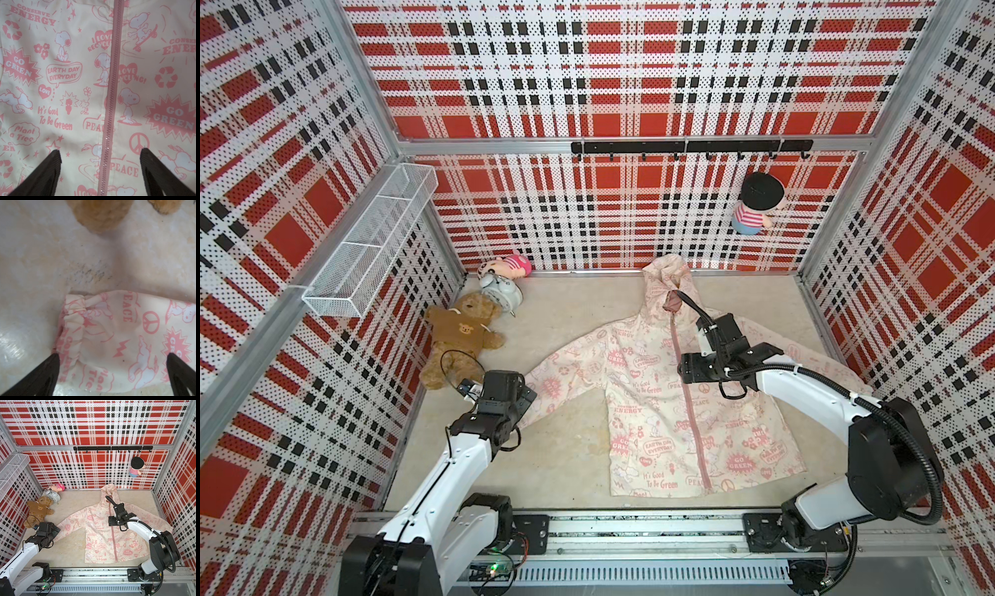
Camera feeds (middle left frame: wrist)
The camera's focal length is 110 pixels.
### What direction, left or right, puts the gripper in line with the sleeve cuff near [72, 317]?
The sleeve cuff near [72, 317]? left.

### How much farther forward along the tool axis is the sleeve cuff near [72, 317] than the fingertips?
Still 3.5 cm.

